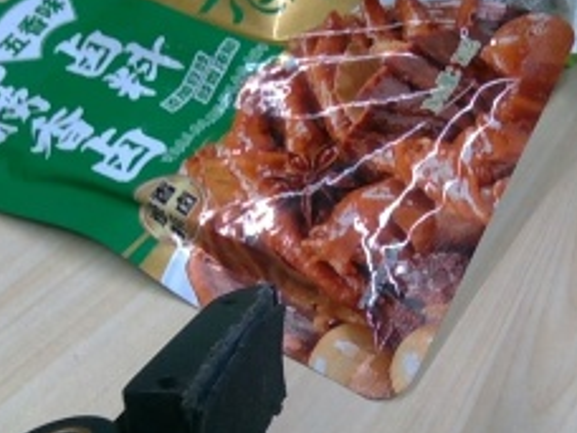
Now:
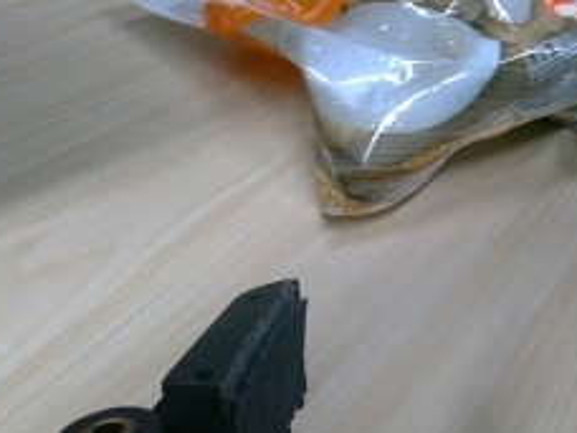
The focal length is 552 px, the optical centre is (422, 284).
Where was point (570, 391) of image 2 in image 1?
[531, 304]
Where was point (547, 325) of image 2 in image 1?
[507, 248]
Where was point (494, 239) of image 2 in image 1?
hidden
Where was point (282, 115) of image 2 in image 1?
hidden
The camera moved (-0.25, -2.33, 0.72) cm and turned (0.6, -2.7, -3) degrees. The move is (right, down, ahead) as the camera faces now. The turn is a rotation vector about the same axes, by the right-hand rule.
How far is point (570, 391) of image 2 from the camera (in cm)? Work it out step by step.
In image 1: (531, 304)
Lens distortion: small
Without the rotation = (531, 304) rotated by (-0.6, 2.7, 3) degrees = (557, 316)
Parallax in y = 316 - 391 = -75 px
Pixels from centre = 316 - 284 = 32 px
Depth = (focal length · move down - pixels from centre · move ahead) / parallax = (552 · (-2.33) - 32 · 0.72) / (-75) = (-1286.16 - 23.04) / (-75) = -1309.2 / (-75) = 17.5 cm
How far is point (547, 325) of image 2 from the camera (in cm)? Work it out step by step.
In image 1: (507, 248)
Lens distortion: small
Without the rotation = (507, 248) rotated by (-0.6, 2.7, 3) degrees = (535, 259)
Parallax in y = 259 - 325 = -66 px
Pixels from centre = 259 - 284 = -25 px
Depth = (focal length · move down - pixels from centre · move ahead) / parallax = (552 · (-2.33) - (-25) · 0.72) / (-66) = (-1286.16 - (-18)) / (-66) = -1268.16 / (-66) = 19.2 cm
